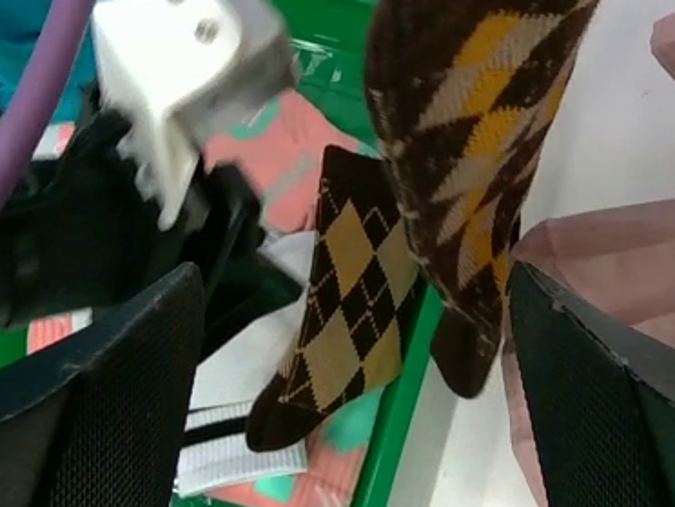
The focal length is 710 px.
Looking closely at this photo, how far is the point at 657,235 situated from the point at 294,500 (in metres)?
0.27

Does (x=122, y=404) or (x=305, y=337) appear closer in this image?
(x=122, y=404)

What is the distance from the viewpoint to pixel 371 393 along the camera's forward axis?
41.9cm

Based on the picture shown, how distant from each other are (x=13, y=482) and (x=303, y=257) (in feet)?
1.07

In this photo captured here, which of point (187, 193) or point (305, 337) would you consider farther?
point (305, 337)

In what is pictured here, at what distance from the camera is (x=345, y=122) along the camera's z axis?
0.48 meters

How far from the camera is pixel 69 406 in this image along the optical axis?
8.5 centimetres

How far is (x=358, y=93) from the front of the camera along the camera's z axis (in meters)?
0.49

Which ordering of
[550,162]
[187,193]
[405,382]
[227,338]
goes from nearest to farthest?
[187,193] < [227,338] < [405,382] < [550,162]

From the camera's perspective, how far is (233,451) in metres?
0.40

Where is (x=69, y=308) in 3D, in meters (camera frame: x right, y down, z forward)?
(-0.088, 0.017, 0.238)

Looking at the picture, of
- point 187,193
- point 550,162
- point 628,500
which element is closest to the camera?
point 628,500

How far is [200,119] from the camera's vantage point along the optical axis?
20.7 centimetres

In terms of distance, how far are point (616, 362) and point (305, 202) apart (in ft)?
1.16

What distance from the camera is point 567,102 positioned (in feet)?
1.58

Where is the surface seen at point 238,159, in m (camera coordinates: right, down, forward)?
(-0.064, -0.062, 0.458)

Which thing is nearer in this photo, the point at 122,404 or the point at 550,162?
the point at 122,404

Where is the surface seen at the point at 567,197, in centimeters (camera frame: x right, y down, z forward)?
(15.2, -3.7, 46.2)

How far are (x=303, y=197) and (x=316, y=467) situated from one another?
0.16m

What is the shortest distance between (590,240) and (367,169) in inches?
8.15

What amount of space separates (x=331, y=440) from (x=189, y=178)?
22.8 centimetres

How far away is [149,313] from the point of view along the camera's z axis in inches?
4.62

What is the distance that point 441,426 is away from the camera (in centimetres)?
42.5
